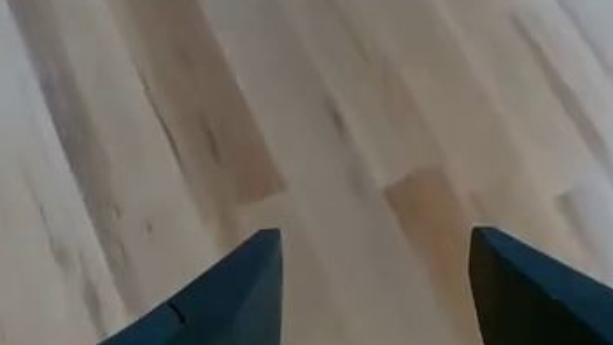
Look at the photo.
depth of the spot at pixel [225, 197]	27 centimeters
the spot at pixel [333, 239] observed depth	28 centimeters
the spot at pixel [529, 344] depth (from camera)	8 centimeters
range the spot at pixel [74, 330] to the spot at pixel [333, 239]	12 centimeters
